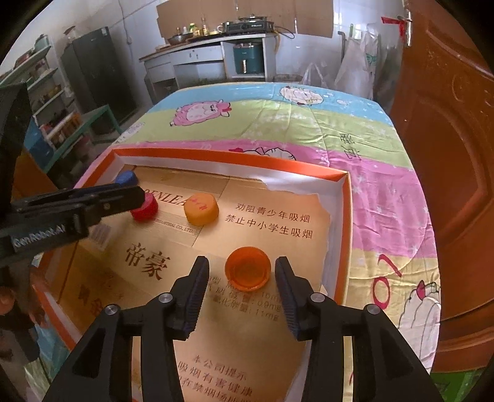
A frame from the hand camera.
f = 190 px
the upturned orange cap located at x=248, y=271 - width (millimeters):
31
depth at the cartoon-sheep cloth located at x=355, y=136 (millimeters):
227
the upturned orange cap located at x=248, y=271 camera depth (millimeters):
124
